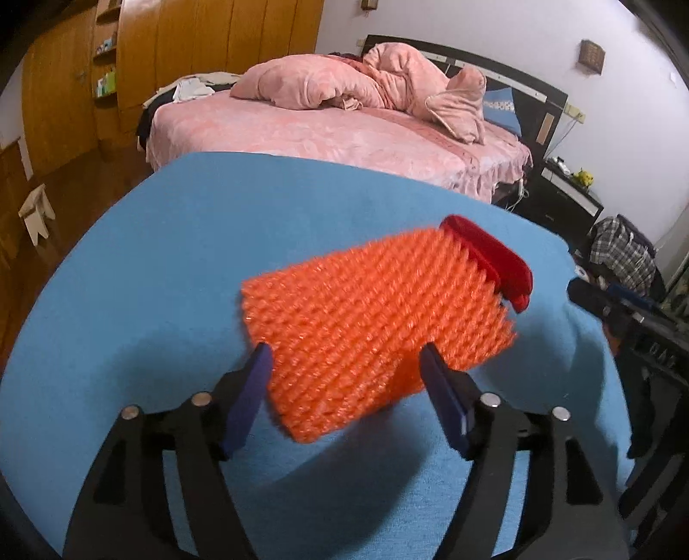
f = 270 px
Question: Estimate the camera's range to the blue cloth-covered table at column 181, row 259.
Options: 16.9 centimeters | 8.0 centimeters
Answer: 16.9 centimeters

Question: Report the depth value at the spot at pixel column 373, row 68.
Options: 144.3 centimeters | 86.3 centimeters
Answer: 86.3 centimeters

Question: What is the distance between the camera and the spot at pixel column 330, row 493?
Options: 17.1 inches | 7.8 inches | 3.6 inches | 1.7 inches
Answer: 3.6 inches

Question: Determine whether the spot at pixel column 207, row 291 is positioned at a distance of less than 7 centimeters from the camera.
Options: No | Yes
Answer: No

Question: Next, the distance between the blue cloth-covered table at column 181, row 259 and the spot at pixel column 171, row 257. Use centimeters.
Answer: 1.0 centimeters.

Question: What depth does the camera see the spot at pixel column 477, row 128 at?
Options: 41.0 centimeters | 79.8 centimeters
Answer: 79.8 centimeters

